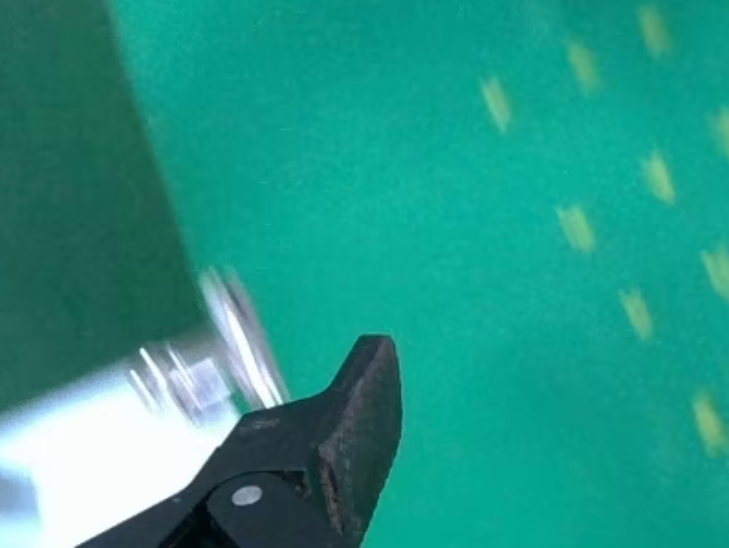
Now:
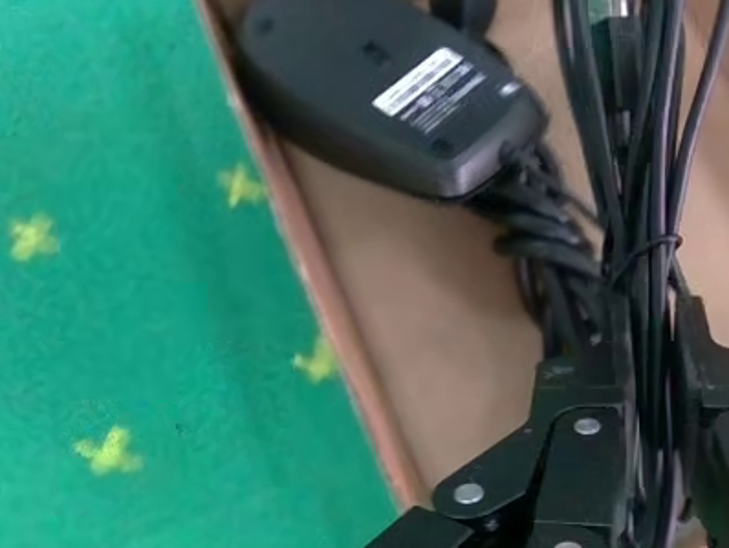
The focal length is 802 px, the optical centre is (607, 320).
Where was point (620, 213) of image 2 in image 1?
out of view
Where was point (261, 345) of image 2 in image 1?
out of view
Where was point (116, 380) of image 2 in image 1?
[721, 50]
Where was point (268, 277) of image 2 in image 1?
out of view
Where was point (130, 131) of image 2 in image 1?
out of view
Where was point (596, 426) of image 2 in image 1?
on the gripper
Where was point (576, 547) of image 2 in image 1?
on the gripper
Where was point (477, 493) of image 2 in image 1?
on the gripper
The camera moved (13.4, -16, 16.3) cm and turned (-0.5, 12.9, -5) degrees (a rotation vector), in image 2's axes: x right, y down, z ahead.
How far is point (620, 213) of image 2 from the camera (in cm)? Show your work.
Match in image 1: out of view, so can't triangulate
Depth by eye ≈ 14.4 cm
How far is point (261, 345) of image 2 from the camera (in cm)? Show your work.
Match in image 1: out of view, so can't triangulate
Depth by eye ≈ 26.5 cm
